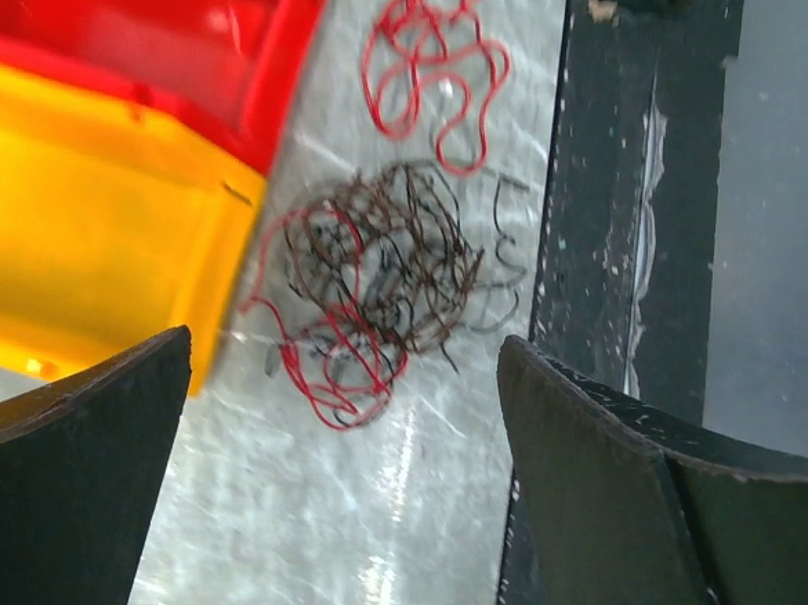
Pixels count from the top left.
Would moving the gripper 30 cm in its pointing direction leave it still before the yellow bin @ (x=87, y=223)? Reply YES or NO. NO.
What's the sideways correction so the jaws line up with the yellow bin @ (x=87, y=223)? Left by 15 cm.
